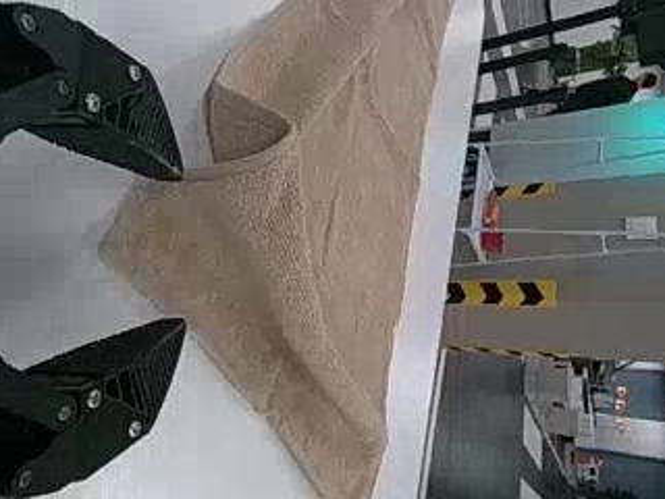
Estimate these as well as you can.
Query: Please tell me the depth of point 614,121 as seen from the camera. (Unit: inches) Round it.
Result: 97 inches
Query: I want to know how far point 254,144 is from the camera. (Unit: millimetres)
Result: 279 millimetres
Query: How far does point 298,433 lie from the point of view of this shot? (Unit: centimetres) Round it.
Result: 33 centimetres
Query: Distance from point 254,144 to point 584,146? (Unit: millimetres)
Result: 2557 millimetres
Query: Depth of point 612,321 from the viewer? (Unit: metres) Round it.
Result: 2.13 metres
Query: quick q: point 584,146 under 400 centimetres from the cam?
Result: Yes
